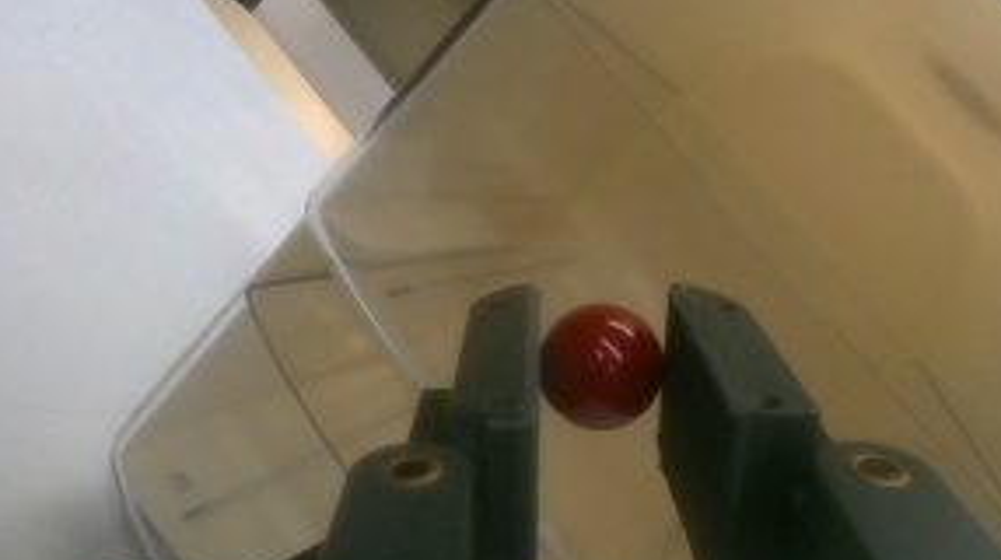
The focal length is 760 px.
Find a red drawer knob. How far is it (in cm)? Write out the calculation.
Location: (600, 365)
Opposite edges: (602, 306), (602, 428)
Span in pixels = 428 - 306 = 122 px
True span ≈ 1.4 cm
Depth = focal length · true span / span in pixels = 760 · 1.4 / 122 = 8.7 cm
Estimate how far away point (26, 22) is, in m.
0.301
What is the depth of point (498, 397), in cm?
7.1
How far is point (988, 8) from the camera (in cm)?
11.2
